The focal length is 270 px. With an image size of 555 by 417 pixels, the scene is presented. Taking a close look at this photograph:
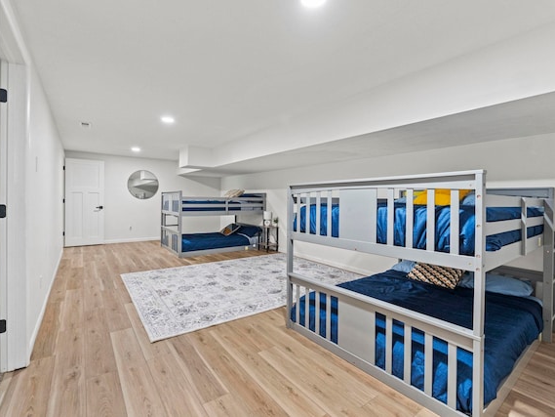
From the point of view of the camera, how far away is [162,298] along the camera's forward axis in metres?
3.02

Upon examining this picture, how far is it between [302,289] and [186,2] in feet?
9.78

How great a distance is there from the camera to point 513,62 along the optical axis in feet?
6.15

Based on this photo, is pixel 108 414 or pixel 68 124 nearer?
pixel 108 414

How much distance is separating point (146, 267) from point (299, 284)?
3.08 m

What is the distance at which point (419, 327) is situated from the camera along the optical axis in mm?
1603

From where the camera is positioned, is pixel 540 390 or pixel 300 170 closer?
pixel 540 390

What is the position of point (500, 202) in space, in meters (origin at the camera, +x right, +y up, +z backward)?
(1.30, 0.03, -1.64)

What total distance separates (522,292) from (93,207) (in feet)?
24.4

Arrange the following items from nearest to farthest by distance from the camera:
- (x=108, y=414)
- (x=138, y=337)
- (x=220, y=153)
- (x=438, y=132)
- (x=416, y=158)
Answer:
1. (x=108, y=414)
2. (x=138, y=337)
3. (x=438, y=132)
4. (x=416, y=158)
5. (x=220, y=153)

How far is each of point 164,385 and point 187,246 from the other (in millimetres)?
3731

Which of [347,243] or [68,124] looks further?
[68,124]

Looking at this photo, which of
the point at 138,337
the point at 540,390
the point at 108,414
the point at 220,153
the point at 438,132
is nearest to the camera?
the point at 108,414

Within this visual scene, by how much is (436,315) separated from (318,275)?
212 cm

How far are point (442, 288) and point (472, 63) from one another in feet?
6.18

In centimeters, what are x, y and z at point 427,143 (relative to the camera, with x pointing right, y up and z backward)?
(167, 73, -312)

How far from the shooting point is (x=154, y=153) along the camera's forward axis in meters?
6.19

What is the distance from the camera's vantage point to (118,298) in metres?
3.02

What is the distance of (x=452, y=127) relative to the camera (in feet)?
8.19

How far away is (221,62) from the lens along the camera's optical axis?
2226 mm

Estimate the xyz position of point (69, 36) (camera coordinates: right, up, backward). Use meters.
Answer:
(-1.46, 1.20, -1.87)

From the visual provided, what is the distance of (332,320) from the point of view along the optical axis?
2.13 m

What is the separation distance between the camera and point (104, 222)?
638cm
